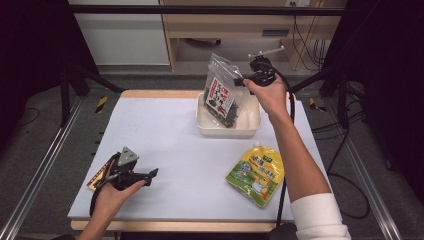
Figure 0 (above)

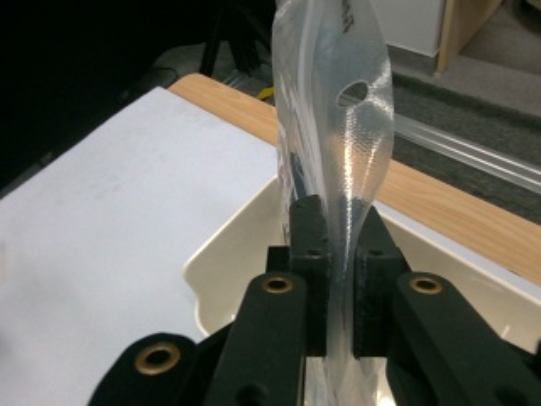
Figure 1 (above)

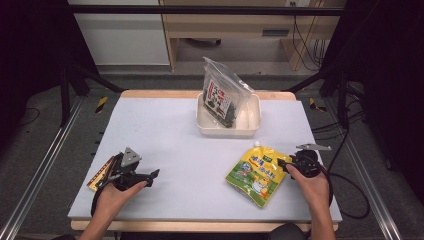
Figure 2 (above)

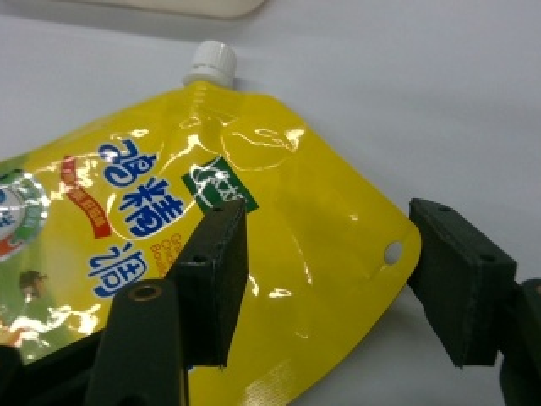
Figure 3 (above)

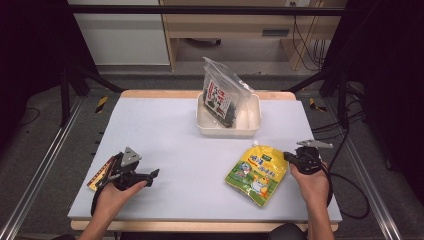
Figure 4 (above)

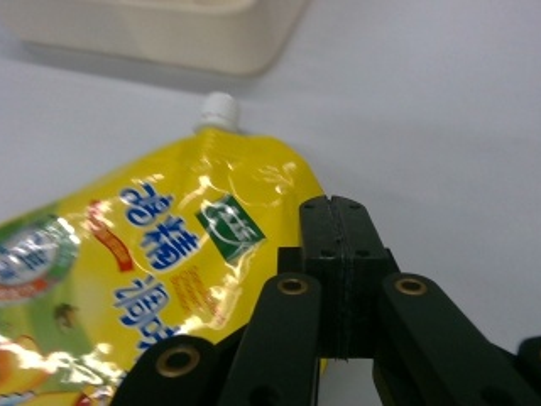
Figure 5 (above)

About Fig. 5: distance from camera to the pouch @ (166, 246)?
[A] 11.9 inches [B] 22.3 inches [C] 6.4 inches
C

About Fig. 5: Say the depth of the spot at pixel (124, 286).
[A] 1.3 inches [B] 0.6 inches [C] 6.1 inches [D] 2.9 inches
C

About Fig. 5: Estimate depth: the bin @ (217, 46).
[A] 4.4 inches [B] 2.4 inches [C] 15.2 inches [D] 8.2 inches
D

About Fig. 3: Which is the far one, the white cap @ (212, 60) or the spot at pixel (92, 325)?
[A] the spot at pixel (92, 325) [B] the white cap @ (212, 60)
B

